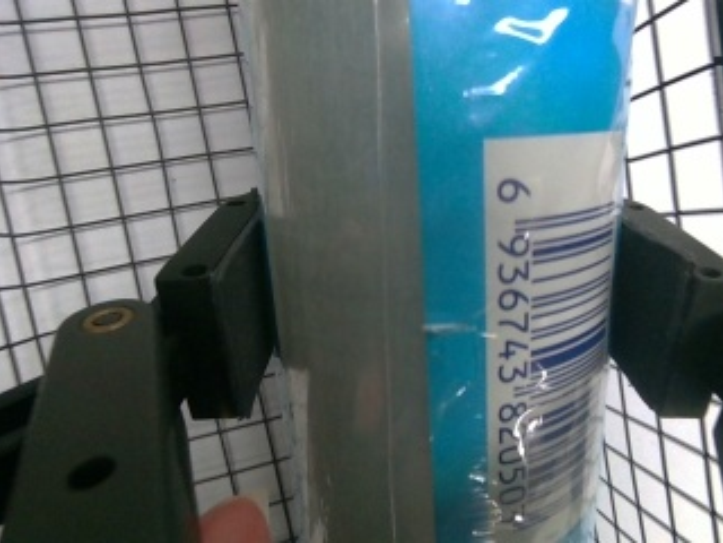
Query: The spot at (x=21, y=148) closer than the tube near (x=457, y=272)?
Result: Nope
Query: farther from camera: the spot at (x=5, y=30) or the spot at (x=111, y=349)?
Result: The spot at (x=5, y=30)
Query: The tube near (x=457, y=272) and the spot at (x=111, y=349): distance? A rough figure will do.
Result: 2 inches
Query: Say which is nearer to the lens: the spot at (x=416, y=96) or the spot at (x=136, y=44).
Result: The spot at (x=416, y=96)
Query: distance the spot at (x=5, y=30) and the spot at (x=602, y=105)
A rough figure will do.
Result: 6 inches
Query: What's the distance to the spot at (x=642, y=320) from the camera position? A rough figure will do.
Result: 3 inches
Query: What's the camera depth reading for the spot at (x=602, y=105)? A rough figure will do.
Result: 3 inches
